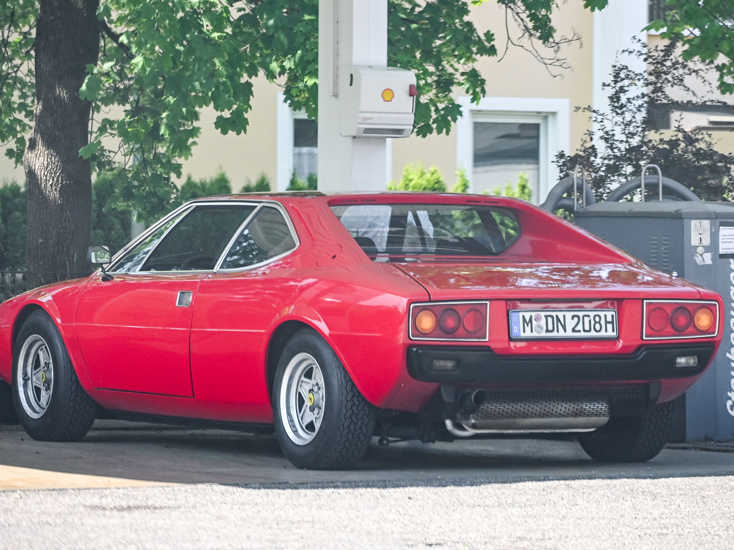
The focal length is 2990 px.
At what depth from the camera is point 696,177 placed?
26.4 metres

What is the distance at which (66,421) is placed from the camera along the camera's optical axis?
16.5 m

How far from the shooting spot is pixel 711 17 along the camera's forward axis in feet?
87.8

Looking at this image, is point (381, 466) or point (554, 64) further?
point (554, 64)

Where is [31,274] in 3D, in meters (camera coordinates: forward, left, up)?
(24.46, 2.74, 0.00)

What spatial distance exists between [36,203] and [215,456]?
42.4 ft

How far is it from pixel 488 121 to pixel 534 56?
525 centimetres

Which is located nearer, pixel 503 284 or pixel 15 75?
pixel 503 284

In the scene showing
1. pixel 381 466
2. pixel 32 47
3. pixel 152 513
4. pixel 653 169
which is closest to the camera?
pixel 152 513

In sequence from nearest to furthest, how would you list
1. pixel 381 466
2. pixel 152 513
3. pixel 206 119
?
pixel 152 513 → pixel 381 466 → pixel 206 119

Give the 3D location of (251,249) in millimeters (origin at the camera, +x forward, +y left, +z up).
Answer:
(14733, 569, 126)

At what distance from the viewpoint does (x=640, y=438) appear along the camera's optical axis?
574 inches

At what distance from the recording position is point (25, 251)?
35.9 m

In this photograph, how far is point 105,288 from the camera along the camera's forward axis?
16278 millimetres

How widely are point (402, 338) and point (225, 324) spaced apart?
215 cm

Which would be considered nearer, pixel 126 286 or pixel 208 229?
pixel 126 286

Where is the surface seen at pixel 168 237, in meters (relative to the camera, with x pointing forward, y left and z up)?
(16.03, 1.06, 0.20)

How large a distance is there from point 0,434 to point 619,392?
5.20 meters

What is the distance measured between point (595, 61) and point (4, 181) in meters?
8.16

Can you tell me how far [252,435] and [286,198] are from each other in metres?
3.42

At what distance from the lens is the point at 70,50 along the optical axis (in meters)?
27.9

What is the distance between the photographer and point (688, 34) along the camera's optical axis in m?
30.7

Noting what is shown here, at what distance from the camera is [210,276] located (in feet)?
48.8
